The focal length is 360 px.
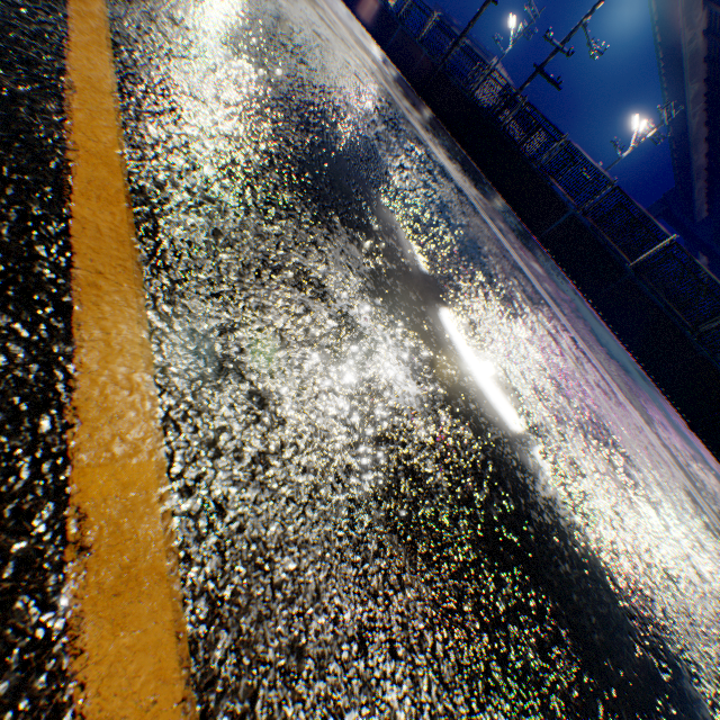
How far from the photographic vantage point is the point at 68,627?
0.49 meters

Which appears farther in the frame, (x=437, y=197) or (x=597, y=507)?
(x=437, y=197)

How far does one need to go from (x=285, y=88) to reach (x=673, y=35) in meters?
35.8

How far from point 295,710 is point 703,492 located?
21.1 ft

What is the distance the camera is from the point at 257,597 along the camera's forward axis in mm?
657

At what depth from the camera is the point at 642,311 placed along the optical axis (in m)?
10.4

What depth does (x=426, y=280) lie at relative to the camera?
231 cm

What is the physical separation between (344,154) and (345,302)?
1832 mm

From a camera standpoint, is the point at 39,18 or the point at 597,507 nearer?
the point at 39,18

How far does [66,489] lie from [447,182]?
20.5 feet

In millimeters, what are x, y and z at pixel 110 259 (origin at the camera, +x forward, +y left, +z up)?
(864, 598, 242)

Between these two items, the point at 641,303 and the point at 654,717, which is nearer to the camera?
the point at 654,717

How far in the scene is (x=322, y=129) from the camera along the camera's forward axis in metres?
2.73

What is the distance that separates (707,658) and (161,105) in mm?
3574

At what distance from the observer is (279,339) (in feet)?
3.58

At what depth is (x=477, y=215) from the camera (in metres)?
5.89

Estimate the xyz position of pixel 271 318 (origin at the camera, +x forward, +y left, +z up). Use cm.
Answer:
(112, 28, 13)

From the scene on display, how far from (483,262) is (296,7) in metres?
5.69

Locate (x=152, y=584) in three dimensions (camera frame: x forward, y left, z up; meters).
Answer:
(0.57, 0.33, -0.36)

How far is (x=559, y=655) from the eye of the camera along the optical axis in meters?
1.10

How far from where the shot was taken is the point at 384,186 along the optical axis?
2982 mm

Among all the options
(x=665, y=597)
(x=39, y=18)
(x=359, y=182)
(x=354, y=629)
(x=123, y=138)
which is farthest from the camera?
(x=359, y=182)

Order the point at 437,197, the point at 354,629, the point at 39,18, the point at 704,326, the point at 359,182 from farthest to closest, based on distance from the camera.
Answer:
1. the point at 704,326
2. the point at 437,197
3. the point at 359,182
4. the point at 39,18
5. the point at 354,629
